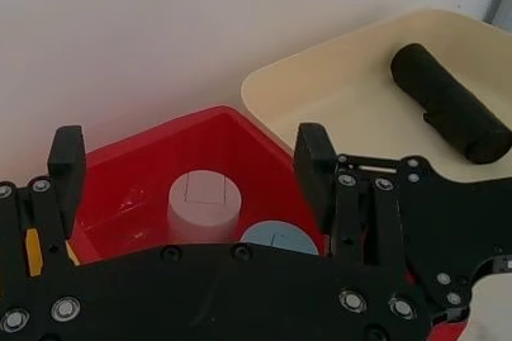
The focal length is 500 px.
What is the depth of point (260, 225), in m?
0.33
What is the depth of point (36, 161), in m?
0.44
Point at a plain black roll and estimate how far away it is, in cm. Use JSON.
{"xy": [449, 103], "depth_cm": 52.8}
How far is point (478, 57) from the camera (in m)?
0.60
